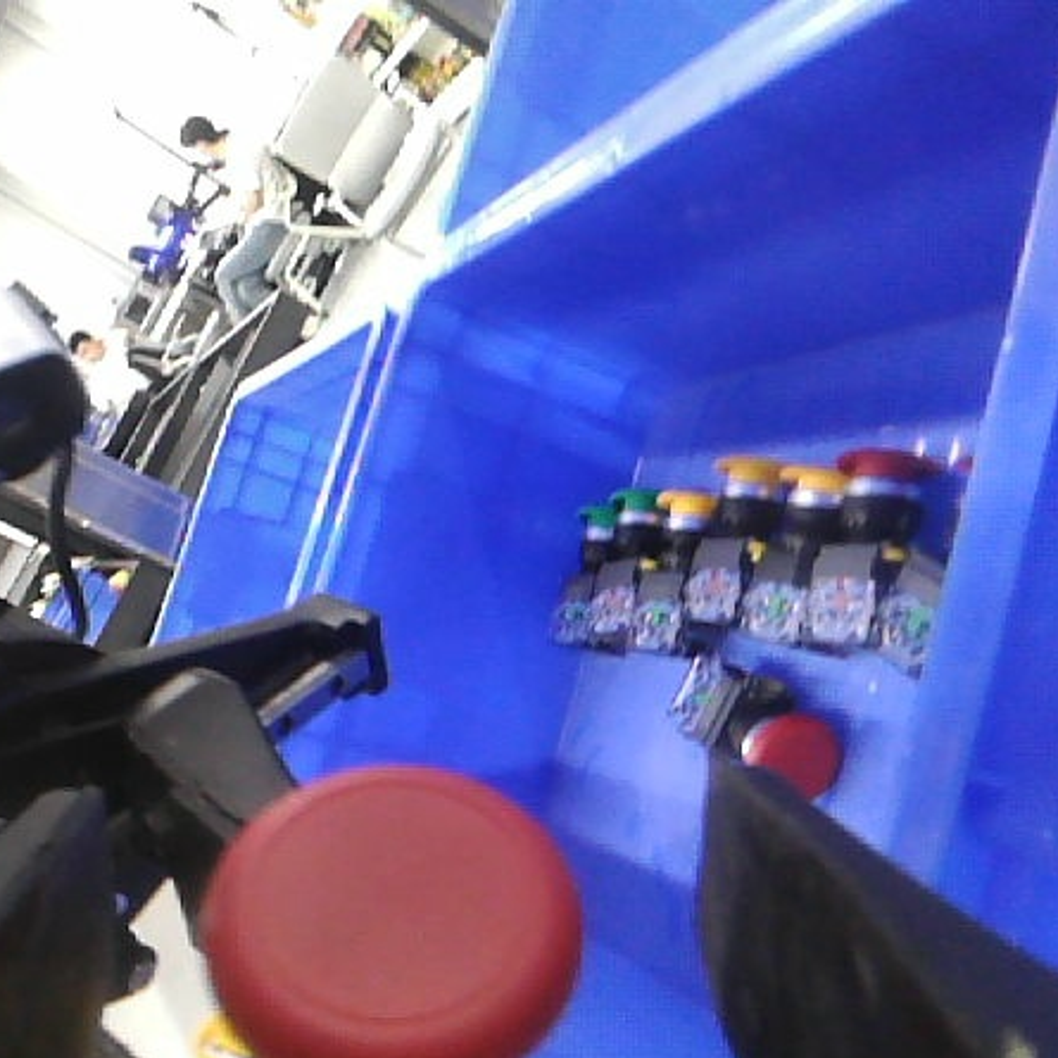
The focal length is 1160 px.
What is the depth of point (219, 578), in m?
1.03
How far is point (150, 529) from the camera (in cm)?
110.4
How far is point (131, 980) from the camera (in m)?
0.20
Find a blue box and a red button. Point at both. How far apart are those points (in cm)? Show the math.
Blue box: at (859, 231), depth ≈ 40.2 cm
Red button: at (395, 926), depth ≈ 11.3 cm
Difference across the image ≈ 21.5 cm
Depth difference = 40.2 - 11.3 = 28.9 cm
Distance = √(difference across the image² + depth difference²) = √(21.5² + 28.9²) = 36.0 cm
